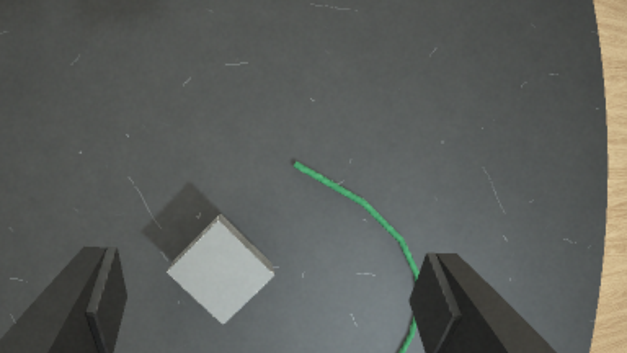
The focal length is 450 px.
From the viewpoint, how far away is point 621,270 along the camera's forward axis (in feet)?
4.418

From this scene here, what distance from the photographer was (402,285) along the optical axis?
0.262 metres

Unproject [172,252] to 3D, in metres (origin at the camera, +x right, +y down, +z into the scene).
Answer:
(-0.077, 0.042, 0.240)

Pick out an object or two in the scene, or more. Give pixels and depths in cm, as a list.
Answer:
- block [221,270]: 21.7 cm

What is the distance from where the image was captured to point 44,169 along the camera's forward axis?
0.226 m

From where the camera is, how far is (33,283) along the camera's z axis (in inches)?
8.92

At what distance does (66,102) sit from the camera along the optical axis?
0.743 feet

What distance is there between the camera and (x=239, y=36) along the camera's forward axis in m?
0.241

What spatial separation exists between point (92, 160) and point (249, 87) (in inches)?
3.81

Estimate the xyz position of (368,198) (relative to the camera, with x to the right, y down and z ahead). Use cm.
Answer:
(3.1, 1.2, 25.6)

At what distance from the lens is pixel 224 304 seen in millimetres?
218

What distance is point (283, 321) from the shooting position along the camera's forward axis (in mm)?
251
